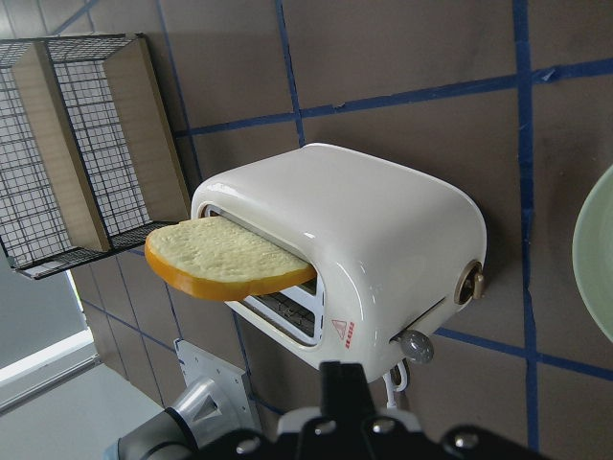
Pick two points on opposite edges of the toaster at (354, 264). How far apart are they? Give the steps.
Real size ~ 25.2 cm
Opposite edges: (192, 211), (467, 302)
Size in pixels = sqrt((467 - 192)**2 + (302 - 211)**2) = 290 px
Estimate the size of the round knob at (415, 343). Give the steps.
Real size ~ 2.5 cm
Opposite edges: (408, 330), (425, 362)
Size in pixels = sqrt((425 - 408)**2 + (362 - 330)**2) = 36 px
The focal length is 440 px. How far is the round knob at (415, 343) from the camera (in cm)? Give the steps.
Distance from the camera = focal length * real size / size in pixels = 440 * 2.5 / 36 = 30.6 cm
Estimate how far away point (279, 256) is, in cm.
32.7
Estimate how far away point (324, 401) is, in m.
0.131
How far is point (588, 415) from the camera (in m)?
0.375
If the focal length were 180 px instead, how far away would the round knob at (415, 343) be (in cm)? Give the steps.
Distance from the camera = focal length * real size / size in pixels = 180 * 2.5 / 36 = 12.5 cm
